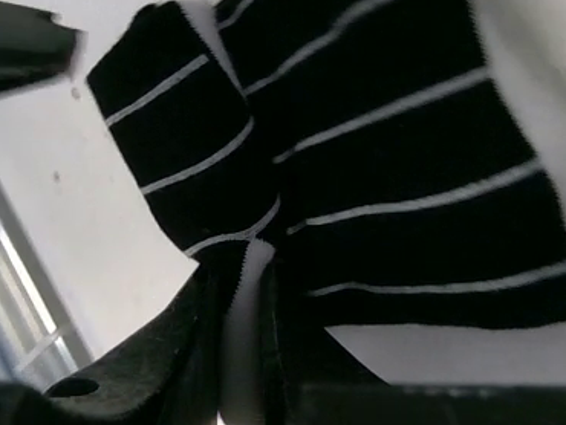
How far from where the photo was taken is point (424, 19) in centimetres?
10.4

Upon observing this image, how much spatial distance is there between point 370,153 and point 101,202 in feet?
0.386

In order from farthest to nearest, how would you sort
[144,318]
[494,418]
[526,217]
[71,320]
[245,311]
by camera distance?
[71,320] > [144,318] > [245,311] > [526,217] > [494,418]

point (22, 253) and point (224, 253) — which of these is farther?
point (22, 253)

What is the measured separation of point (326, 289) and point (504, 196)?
0.144ft

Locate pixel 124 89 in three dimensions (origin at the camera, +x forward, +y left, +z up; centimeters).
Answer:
(13.5, 3.6, 2.8)

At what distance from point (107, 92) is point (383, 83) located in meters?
0.065

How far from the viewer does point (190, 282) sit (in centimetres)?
12.5

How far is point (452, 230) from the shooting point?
11.0 centimetres

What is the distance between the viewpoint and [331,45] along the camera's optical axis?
0.117 metres

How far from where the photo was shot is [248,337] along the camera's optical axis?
121mm

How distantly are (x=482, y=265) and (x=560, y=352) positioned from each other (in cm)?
2.5

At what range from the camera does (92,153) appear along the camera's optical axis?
0.199 meters

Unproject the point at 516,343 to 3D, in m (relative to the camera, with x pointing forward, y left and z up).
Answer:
(0.120, -0.046, -0.026)

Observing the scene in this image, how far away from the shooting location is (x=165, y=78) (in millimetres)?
130

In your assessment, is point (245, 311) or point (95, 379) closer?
point (95, 379)

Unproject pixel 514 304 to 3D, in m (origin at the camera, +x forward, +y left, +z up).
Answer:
(0.108, -0.041, -0.016)

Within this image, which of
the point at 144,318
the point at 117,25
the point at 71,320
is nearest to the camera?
the point at 117,25

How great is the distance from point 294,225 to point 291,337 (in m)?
0.044

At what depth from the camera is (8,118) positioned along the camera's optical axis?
0.758 ft

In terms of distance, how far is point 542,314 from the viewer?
0.348 feet

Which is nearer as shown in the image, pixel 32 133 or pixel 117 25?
pixel 117 25

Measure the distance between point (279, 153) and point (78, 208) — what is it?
0.366 feet
